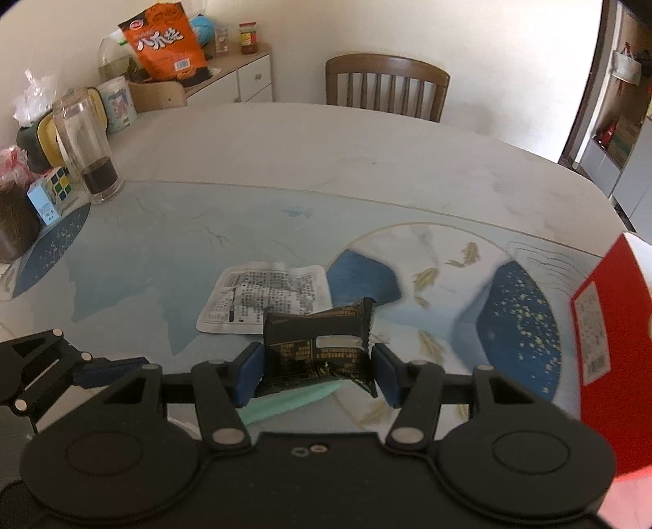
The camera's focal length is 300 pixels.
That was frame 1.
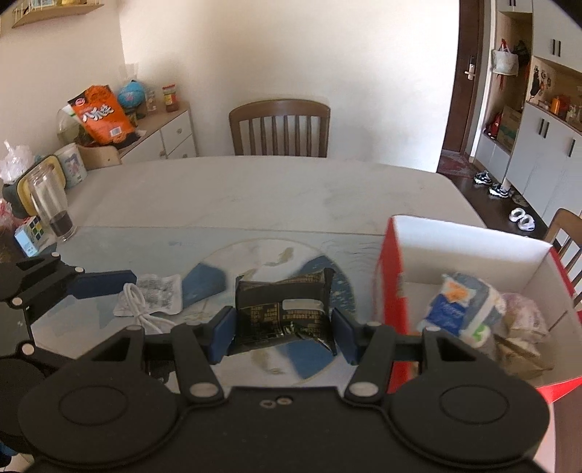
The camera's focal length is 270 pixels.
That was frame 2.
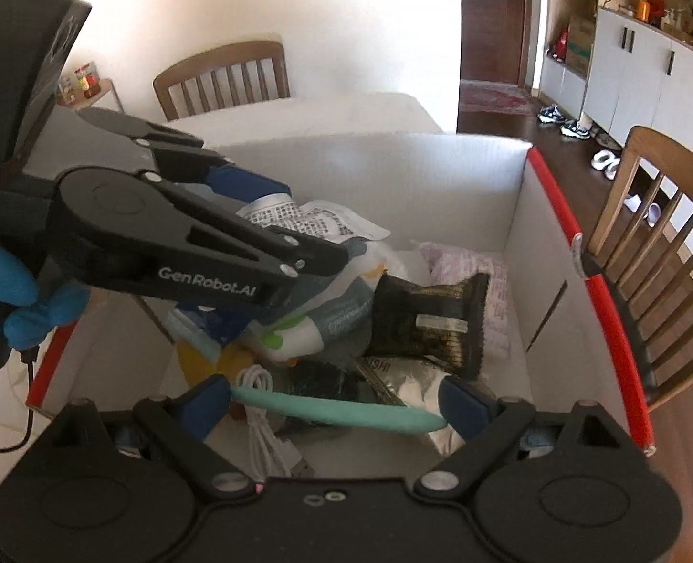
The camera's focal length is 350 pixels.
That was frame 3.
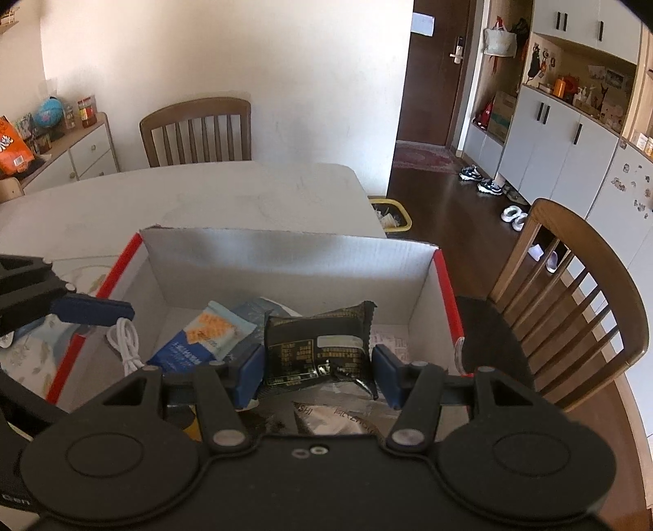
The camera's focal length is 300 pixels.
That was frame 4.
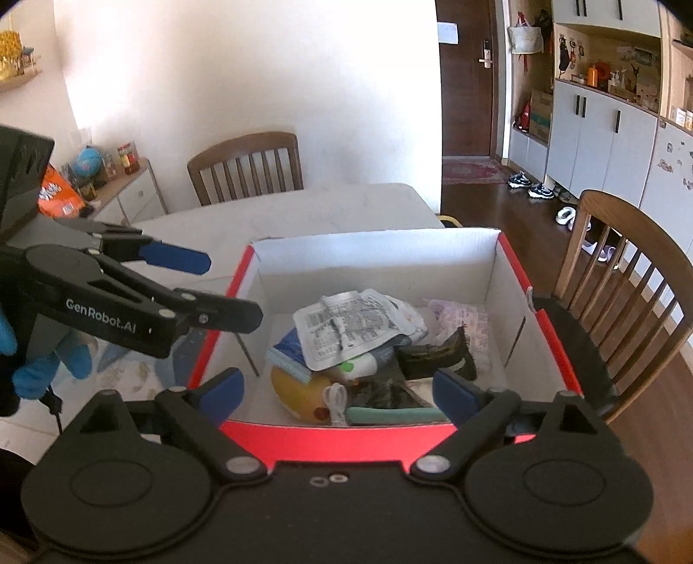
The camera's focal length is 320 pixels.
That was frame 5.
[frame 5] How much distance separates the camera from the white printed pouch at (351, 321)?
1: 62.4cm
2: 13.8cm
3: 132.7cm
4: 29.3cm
4: 29.3cm
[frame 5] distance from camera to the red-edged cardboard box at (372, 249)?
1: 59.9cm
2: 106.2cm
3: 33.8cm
3: 33.8cm
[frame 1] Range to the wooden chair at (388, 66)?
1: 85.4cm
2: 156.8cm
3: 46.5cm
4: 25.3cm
1: 85.4cm
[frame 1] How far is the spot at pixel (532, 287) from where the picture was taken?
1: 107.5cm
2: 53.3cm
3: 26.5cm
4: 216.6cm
3: 26.5cm
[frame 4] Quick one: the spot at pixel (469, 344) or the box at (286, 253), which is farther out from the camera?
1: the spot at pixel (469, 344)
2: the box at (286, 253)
1: the spot at pixel (469, 344)
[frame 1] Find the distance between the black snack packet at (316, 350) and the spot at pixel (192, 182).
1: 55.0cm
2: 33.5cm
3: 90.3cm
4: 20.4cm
2: 33.5cm
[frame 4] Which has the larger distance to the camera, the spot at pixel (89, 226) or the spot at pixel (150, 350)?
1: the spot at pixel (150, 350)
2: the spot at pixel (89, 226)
2: the spot at pixel (89, 226)
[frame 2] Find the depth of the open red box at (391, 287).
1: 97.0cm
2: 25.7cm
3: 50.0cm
2: 25.7cm
